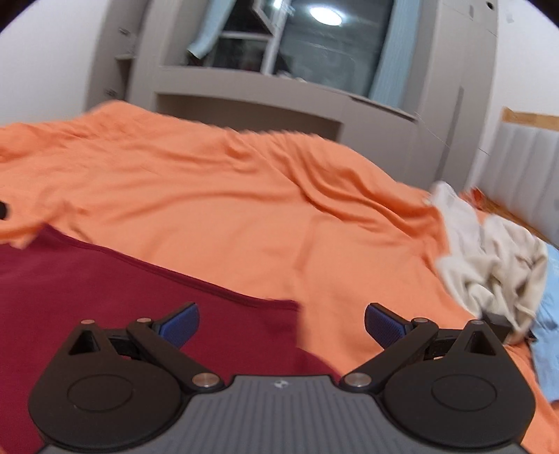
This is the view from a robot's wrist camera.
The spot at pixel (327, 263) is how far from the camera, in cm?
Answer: It's about 37.8 cm away.
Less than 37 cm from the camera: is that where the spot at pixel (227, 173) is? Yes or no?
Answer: No
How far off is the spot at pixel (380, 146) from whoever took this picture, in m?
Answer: Estimated at 1.516 m.
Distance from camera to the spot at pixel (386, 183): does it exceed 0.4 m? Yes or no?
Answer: Yes
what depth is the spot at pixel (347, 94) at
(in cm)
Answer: Its depth is about 141.3 cm.
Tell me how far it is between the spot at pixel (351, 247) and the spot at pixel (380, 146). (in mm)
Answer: It's about 1349 mm.
